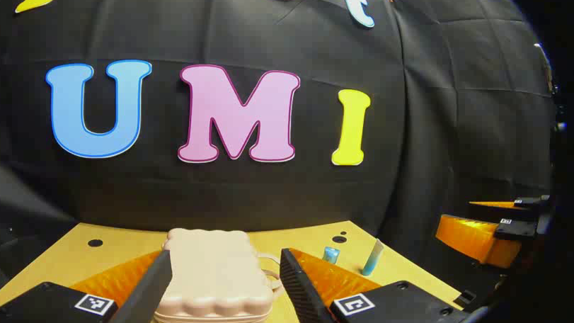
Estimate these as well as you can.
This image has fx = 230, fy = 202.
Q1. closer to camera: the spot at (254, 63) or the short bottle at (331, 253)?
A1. The nearer one is the short bottle at (331, 253).

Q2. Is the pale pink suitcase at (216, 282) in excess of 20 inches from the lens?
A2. No.

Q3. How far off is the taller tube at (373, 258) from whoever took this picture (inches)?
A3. 21.7 inches, roughly.

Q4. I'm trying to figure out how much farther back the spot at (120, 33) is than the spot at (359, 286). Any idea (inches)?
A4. Estimated 12.9 inches.

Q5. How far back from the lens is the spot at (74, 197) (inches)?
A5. Close to 19.6 inches.

